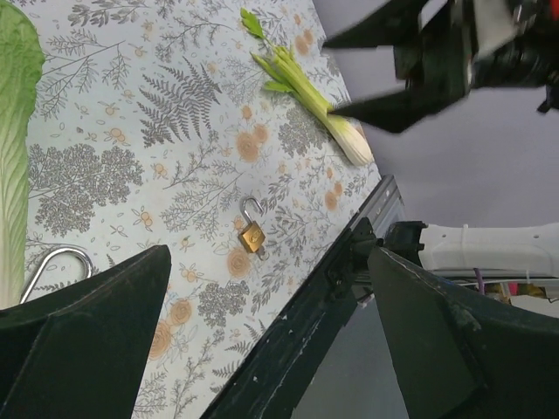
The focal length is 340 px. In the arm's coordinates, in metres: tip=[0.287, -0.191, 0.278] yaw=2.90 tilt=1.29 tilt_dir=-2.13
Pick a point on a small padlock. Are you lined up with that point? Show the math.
Small padlock: pixel (251, 236)
Where the gripper would land if it went straight down: (71, 280)
Error right in the picture ≈ 0.219 m
Error up in the picture ≈ 0.074 m
Picture right, in the arm's axes = (cos(yaw), sin(yaw)) = (cos(2.90), sin(2.90)) = (-0.971, 0.239)
Picture up, in the arm's axes = (-sin(yaw), cos(yaw)) = (-0.239, -0.971)
Move = error right · picture right + error up · picture up = 0.219 · (-0.971, 0.239) + 0.074 · (-0.239, -0.971) = (-0.230, -0.020) m
Target = tip + move = (0.287, -0.191) + (-0.230, -0.020) = (0.057, -0.211) m
Length of the move = √((-0.230)² + (-0.020)²) = 0.231 m
Lined up (within 0.02 m)? 0.231 ≥ 0.02, so no
